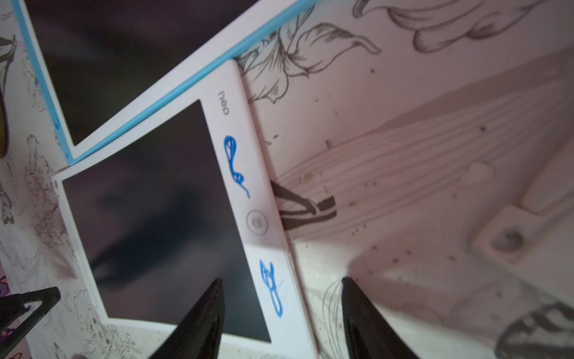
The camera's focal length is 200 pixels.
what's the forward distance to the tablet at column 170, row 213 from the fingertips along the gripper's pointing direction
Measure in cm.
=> Close to 5.5 centimetres.
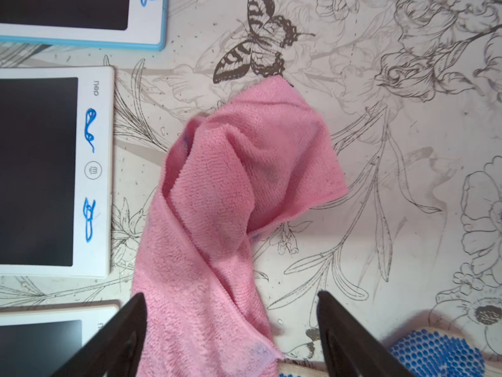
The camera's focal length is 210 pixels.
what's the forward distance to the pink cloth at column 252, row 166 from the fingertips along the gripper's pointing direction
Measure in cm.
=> Close to 7.8 centimetres.
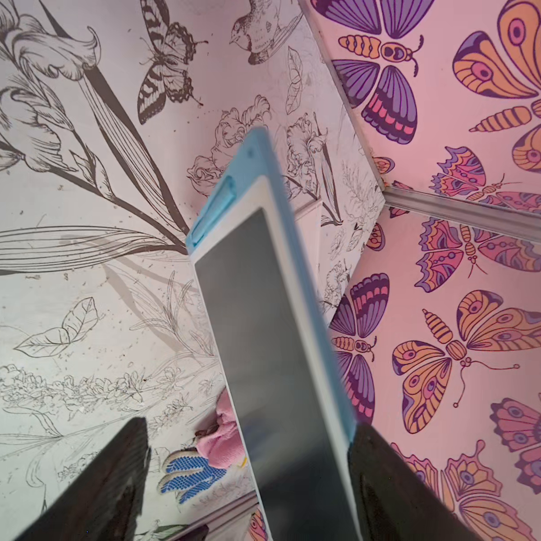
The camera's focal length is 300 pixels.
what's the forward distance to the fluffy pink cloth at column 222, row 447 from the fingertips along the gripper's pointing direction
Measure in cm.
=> Close to 22.5 centimetres.
